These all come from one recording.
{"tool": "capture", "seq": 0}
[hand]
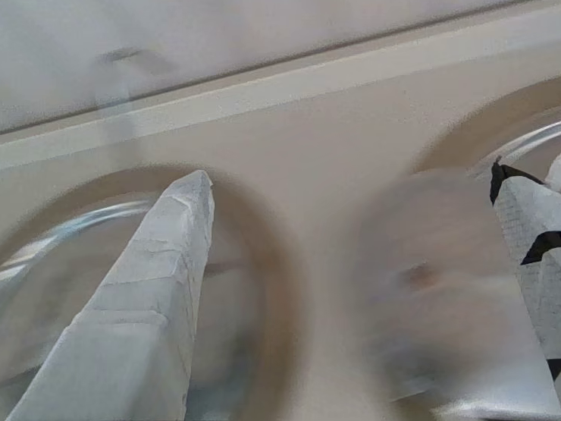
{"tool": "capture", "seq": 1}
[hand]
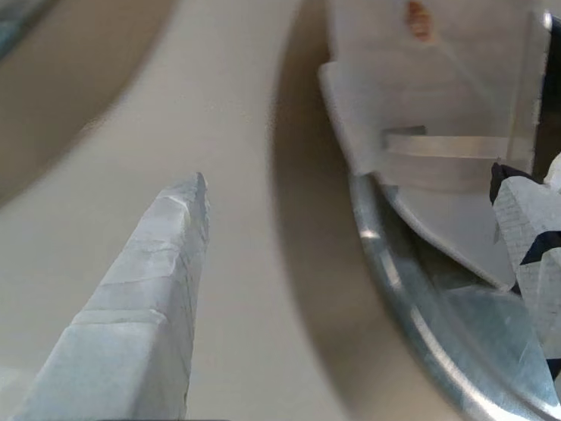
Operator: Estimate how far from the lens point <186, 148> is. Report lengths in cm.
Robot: Roughly 17 cm.
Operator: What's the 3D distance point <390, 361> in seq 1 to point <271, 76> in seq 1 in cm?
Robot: Close to 11 cm.
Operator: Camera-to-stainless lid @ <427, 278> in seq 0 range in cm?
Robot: Roughly 28 cm from the viewpoint.
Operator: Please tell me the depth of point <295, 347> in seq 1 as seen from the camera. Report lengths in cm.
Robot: I'd estimate 16 cm.
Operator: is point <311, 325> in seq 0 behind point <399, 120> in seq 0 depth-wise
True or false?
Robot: false
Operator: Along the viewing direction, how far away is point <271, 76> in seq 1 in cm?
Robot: Depth: 18 cm.
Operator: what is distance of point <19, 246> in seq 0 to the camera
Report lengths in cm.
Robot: About 43 cm from the camera.
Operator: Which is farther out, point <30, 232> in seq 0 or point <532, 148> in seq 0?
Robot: Point <30, 232> in seq 0, by depth.
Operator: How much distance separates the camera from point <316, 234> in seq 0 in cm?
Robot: 33 cm or so.
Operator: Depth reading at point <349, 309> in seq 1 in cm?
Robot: It's about 17 cm away.
